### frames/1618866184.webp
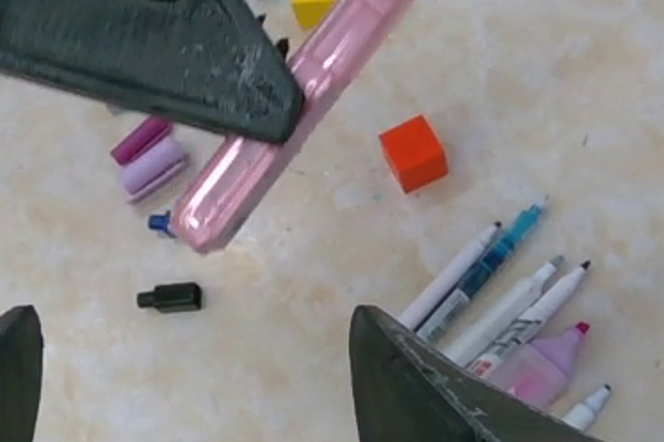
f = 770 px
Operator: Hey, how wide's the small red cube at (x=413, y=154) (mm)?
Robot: roughly 28mm
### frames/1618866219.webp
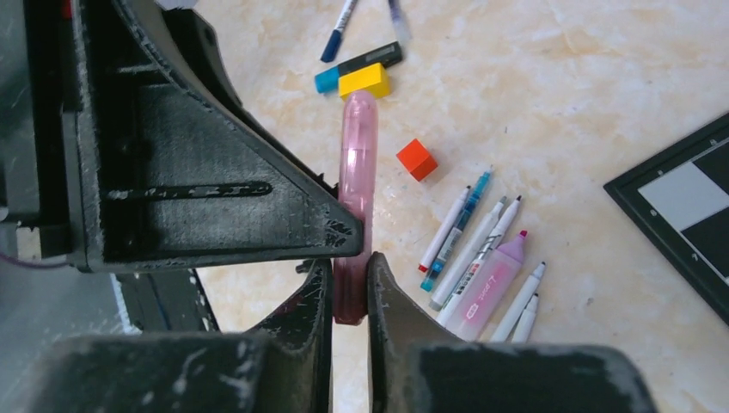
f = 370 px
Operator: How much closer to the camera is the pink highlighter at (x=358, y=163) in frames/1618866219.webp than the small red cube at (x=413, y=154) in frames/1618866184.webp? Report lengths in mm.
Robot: 253mm
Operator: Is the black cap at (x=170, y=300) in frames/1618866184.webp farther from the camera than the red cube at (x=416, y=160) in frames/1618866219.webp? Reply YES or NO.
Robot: YES
